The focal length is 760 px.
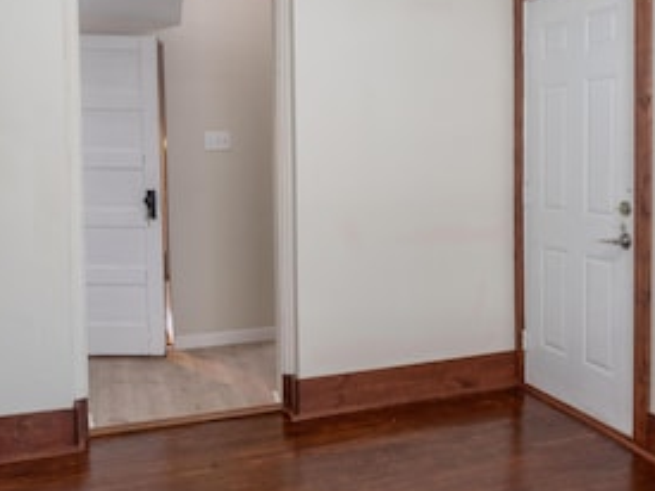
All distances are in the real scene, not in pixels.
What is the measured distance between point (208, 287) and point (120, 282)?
1.85 ft

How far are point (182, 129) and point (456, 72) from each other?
203 centimetres

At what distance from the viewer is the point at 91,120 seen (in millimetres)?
4873

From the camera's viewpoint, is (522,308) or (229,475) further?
(522,308)

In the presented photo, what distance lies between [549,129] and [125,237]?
272cm

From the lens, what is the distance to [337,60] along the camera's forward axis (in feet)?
11.9

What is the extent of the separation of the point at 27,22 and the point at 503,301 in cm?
256

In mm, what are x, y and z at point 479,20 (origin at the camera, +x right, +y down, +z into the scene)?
(796, -1164, 3852)

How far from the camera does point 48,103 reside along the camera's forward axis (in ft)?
10.7

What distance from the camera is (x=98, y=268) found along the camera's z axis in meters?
4.98

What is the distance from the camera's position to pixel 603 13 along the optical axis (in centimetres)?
319

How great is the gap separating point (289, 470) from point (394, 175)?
1516 millimetres

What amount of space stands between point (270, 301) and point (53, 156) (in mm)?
2297

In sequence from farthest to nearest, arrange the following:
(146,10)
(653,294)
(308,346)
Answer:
(146,10) > (308,346) > (653,294)

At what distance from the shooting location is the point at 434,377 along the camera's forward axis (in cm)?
391

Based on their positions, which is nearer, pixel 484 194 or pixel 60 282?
pixel 60 282

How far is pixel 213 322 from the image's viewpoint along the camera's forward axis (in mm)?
5253

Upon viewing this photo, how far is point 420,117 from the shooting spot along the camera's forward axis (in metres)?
3.80

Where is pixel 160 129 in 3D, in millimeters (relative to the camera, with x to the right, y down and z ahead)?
(-1001, -715, 4886)

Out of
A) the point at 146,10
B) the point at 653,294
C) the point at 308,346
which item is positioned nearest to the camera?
the point at 653,294

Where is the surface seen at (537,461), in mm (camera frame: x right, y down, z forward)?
(860, 879, 3011)

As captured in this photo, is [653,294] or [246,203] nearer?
[653,294]

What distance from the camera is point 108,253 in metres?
4.97
